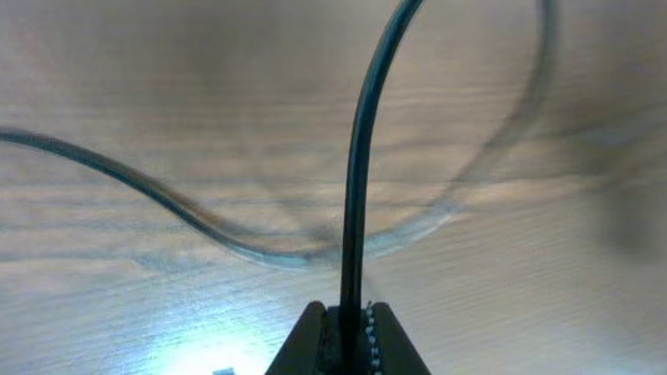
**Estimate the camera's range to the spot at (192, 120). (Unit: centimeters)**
22.4 cm.

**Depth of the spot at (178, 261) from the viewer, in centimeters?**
21.9 cm.

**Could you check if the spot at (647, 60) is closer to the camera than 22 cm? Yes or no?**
No.

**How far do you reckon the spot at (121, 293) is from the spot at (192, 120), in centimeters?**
9.7 cm.

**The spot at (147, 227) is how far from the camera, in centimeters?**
21.5 cm.

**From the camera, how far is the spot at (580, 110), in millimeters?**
310 mm.

